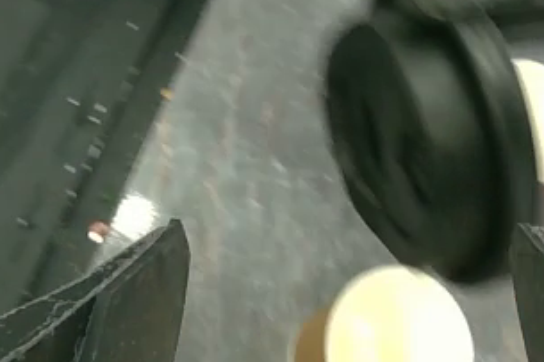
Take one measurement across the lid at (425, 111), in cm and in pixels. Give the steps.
True size ≈ 6.9 cm
Endpoints: (409, 16), (455, 281)
Size in pixels = √((455 − 409)² + (281 − 16)²) = 269 px
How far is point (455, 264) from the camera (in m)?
0.17
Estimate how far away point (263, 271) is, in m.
0.45
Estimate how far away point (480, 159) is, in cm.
15.3
